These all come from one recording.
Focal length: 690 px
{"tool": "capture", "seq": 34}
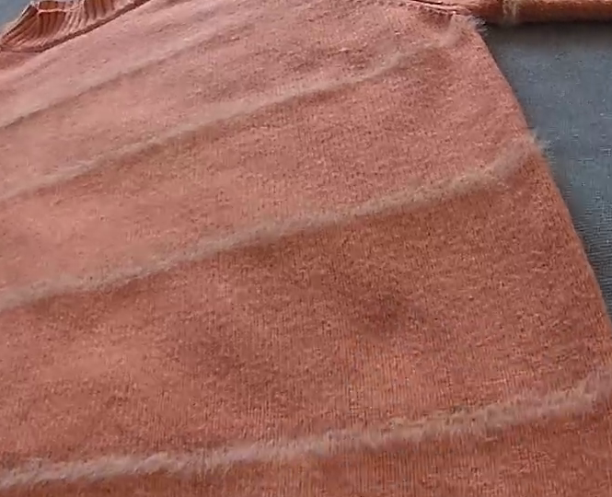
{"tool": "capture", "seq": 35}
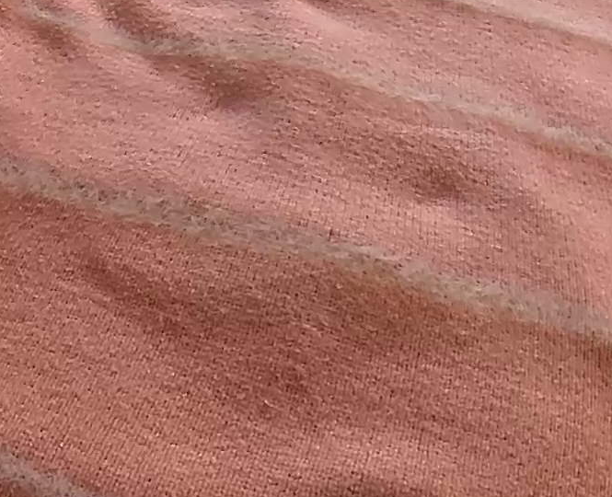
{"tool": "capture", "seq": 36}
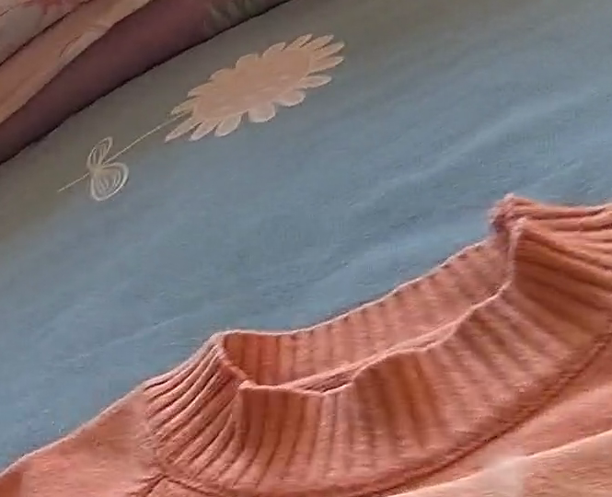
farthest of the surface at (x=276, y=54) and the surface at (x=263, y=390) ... The surface at (x=276, y=54)
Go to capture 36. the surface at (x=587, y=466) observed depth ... 16 centimeters
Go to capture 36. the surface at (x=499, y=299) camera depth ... 22 centimeters
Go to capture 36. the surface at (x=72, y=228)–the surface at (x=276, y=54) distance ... 21 centimeters
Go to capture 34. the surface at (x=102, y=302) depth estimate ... 27 centimeters
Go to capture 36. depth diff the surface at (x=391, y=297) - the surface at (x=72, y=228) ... -20 centimeters
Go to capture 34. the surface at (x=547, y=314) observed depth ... 21 centimeters
